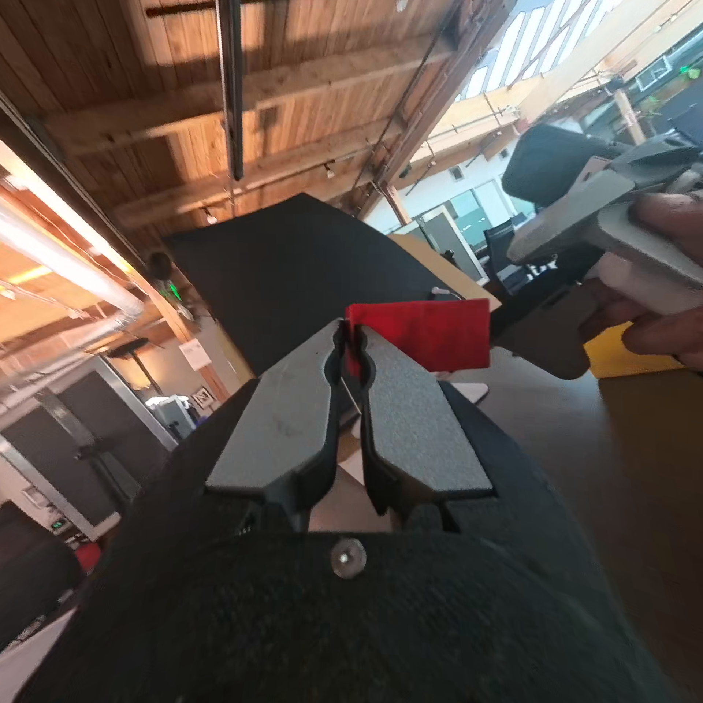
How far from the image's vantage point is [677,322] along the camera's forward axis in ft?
0.48

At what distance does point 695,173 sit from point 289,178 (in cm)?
560.0

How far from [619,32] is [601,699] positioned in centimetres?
713.6

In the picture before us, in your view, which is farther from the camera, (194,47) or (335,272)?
(194,47)

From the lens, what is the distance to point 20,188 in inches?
86.68

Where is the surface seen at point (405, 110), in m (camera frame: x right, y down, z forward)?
(0.879, -3.923, 4.799)

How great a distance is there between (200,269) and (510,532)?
18.50 inches

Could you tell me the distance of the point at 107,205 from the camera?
3.41 meters

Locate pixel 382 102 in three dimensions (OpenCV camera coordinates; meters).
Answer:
(0.462, -3.718, 4.401)

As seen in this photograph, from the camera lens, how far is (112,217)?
11.350 feet

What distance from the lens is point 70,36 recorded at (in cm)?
196.1

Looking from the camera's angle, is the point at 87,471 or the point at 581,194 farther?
the point at 87,471

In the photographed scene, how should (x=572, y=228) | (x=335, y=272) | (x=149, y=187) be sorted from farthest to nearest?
(x=149, y=187) > (x=335, y=272) > (x=572, y=228)

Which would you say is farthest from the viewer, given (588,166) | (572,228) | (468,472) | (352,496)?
(352,496)

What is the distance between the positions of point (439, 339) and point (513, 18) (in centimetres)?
512.6

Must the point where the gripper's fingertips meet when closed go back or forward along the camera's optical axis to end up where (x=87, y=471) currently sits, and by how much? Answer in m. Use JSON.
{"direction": "forward", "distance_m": 0.452}

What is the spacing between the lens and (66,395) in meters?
0.60

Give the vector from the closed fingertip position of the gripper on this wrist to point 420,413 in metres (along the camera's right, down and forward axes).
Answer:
(0.020, 0.032, -0.069)

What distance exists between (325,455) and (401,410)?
2.5cm

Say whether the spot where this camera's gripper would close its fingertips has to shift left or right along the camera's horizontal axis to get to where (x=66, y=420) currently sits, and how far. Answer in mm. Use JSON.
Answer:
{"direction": "left", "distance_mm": 575}

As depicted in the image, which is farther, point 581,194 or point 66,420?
point 66,420

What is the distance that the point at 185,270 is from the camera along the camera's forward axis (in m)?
0.42

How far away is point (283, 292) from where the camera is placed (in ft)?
1.30

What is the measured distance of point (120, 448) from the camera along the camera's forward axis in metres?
0.62

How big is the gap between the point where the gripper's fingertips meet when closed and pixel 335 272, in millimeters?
290

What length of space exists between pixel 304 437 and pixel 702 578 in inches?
7.93

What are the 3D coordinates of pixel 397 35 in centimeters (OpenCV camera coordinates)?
(53.6, -365.1, 341.0)
